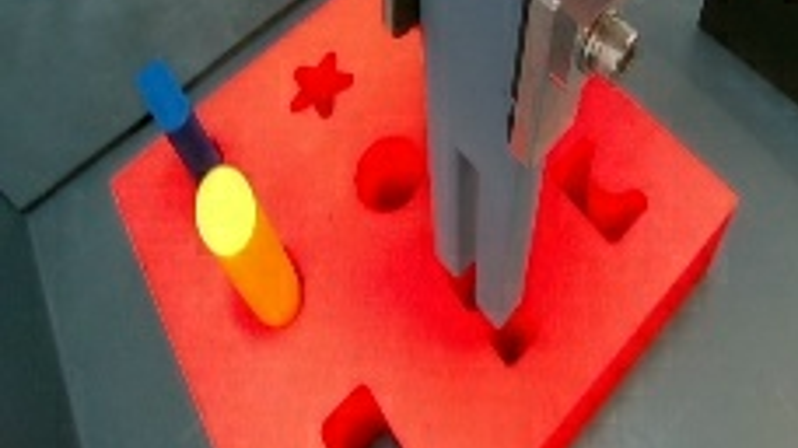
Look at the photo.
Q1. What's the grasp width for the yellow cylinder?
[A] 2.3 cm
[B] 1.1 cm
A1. [A] 2.3 cm

